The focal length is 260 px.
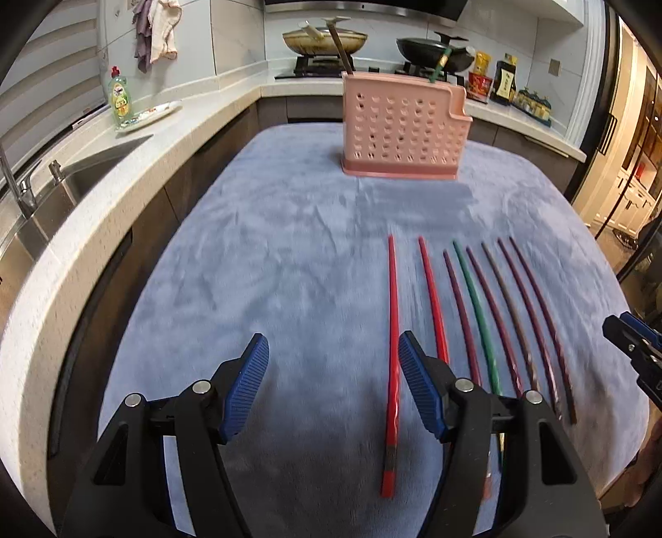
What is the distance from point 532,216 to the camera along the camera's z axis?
0.988 feet

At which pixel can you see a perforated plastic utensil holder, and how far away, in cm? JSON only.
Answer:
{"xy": [404, 128], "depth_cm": 28.9}

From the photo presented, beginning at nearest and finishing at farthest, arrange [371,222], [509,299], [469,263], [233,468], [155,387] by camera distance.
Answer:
[233,468]
[155,387]
[509,299]
[469,263]
[371,222]

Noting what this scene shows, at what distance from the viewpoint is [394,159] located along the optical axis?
32.2cm

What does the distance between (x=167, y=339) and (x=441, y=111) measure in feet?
1.31

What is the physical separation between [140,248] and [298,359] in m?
0.27

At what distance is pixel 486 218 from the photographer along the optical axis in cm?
29.0

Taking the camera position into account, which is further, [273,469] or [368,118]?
[368,118]

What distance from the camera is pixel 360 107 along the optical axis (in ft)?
0.89

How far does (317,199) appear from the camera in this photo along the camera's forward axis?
0.31 m

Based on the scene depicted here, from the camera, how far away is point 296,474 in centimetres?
12.5

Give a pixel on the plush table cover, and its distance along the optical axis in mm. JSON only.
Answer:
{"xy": [269, 269], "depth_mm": 235}

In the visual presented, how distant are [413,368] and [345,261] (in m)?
0.15

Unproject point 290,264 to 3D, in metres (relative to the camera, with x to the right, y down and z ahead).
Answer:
(-0.039, -0.004, 0.239)

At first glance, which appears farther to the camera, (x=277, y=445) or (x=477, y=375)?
(x=477, y=375)

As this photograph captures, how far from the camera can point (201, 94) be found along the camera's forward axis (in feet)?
1.93

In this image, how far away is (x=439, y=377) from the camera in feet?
0.26

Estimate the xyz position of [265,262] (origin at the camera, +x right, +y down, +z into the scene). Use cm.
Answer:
(-6.5, -0.6, 24.1)

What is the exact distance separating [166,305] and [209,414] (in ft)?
0.61
